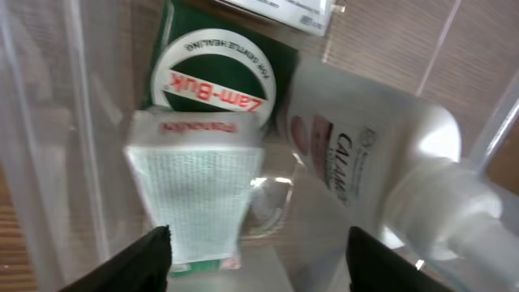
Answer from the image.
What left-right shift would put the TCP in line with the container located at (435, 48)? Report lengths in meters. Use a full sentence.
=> Measured left/right from the fingertips, the container located at (435, 48) sits 0.128 meters to the right.
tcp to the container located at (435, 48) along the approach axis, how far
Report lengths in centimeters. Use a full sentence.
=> Measured along the approach axis, the fingertips are short of the container located at (435, 48) by 13.1 centimeters.
